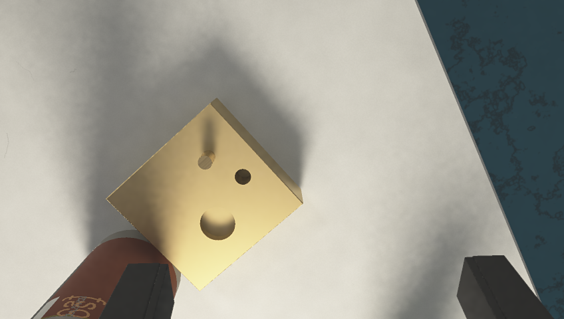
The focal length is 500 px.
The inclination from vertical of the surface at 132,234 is 0 degrees.
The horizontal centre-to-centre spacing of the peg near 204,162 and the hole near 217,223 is 4.4 cm.
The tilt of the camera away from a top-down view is 13 degrees.
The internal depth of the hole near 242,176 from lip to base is 1.9 cm.
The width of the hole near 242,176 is 1.0 cm.
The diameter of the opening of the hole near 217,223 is 2.3 cm.
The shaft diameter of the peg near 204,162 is 0.8 cm.
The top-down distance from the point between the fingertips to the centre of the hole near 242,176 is 3.6 cm.
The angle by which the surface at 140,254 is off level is 90 degrees.
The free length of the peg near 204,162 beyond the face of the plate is 1.6 cm.
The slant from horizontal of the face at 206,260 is 0 degrees.
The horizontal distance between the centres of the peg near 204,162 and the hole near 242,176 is 2.5 cm.
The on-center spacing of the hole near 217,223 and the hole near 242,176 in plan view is 3.5 cm.
